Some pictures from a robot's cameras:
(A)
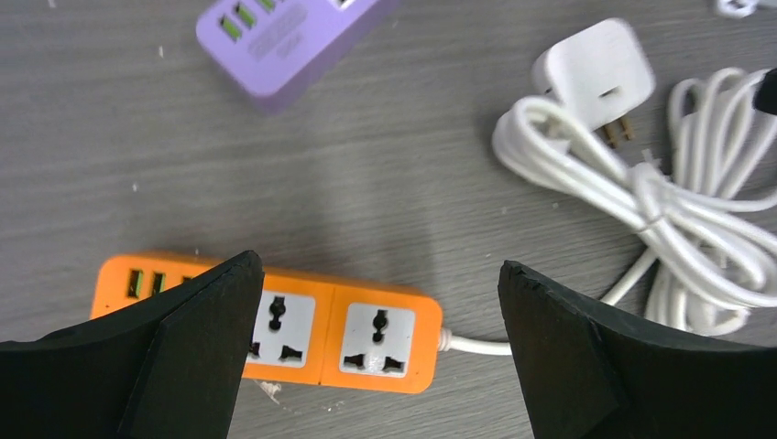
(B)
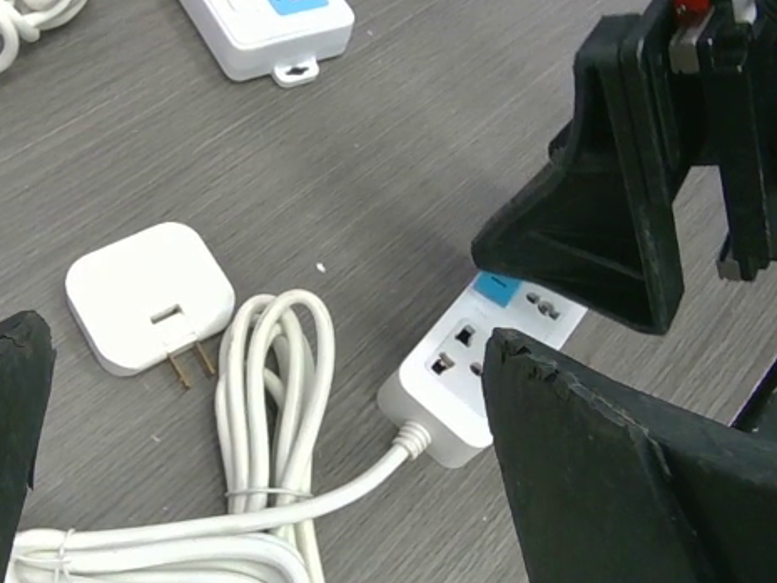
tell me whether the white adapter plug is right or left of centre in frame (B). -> Left
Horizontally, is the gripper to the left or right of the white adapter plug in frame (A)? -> Left
